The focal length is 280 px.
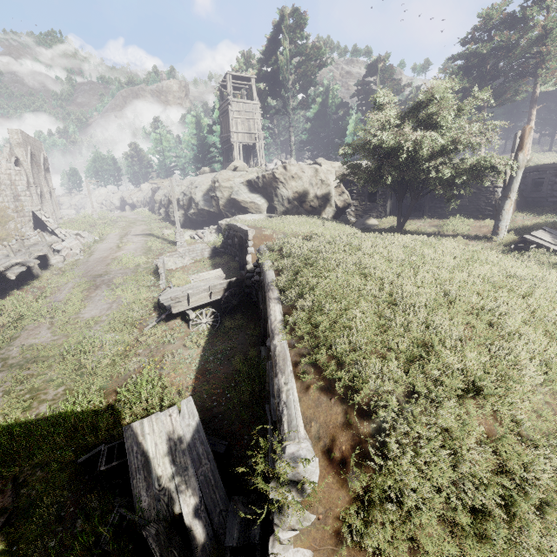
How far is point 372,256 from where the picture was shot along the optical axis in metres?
6.95

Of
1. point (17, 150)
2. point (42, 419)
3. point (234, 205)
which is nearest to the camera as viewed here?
point (42, 419)

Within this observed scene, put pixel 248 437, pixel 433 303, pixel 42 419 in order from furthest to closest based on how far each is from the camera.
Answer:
pixel 42 419 → pixel 248 437 → pixel 433 303

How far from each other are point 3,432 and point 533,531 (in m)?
9.78

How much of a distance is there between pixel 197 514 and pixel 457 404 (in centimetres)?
458

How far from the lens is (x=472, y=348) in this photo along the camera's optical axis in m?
3.74

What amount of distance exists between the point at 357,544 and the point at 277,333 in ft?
9.42

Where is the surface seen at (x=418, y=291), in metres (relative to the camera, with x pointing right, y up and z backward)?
(2.48, -0.22, -4.95)

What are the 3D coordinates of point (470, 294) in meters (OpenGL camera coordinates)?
(3.43, -0.29, -4.98)

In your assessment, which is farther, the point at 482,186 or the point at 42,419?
the point at 482,186

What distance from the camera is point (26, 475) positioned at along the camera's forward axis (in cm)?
559

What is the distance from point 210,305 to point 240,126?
22.7m

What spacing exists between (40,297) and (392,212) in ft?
69.8

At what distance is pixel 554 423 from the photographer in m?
3.03

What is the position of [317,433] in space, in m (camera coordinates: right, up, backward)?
(0.44, -1.77, -3.17)

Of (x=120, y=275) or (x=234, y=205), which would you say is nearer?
(x=120, y=275)

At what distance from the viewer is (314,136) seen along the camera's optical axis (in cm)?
3828

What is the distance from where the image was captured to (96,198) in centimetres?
6359

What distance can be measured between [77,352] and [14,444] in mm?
3490

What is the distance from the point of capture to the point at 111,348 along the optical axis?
9305 millimetres

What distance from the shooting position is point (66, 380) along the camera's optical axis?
314 inches

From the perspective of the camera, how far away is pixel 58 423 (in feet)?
19.9
